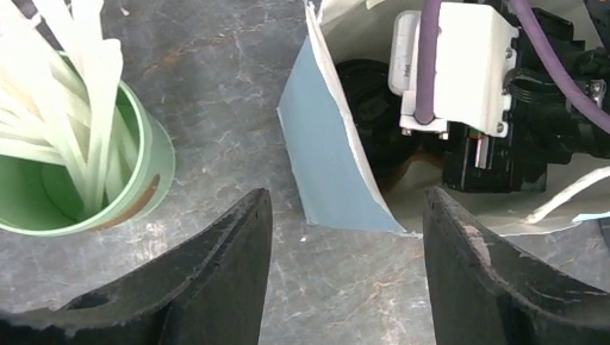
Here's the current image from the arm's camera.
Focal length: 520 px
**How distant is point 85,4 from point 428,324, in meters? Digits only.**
0.385

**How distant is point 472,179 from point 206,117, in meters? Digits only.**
0.272

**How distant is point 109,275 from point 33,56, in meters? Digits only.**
0.225

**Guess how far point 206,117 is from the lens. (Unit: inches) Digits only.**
18.4

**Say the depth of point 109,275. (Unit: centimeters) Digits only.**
44.7

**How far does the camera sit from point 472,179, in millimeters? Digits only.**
265

